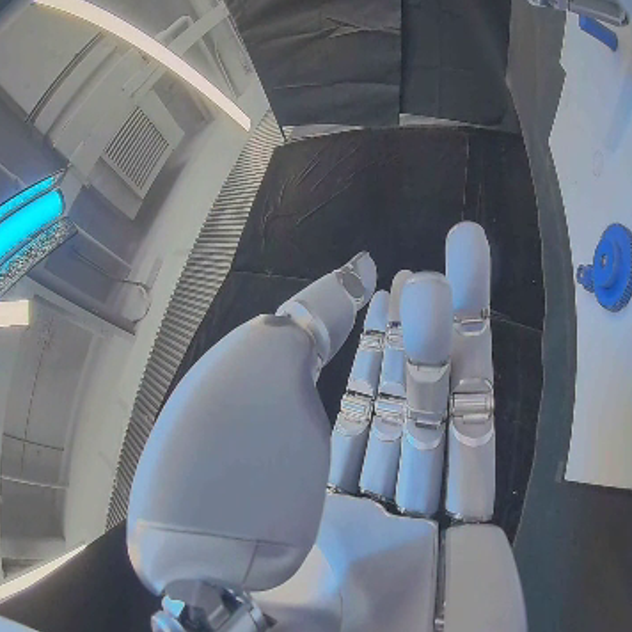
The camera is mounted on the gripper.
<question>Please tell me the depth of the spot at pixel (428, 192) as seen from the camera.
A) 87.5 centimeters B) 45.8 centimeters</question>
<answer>A</answer>
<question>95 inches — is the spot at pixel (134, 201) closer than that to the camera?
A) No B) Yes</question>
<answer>B</answer>
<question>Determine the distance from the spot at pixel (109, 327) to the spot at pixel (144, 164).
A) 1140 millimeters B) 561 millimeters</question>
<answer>A</answer>
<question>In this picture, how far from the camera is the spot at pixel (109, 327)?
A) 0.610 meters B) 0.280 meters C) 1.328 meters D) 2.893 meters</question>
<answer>C</answer>
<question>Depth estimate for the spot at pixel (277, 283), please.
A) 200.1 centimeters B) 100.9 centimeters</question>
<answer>B</answer>
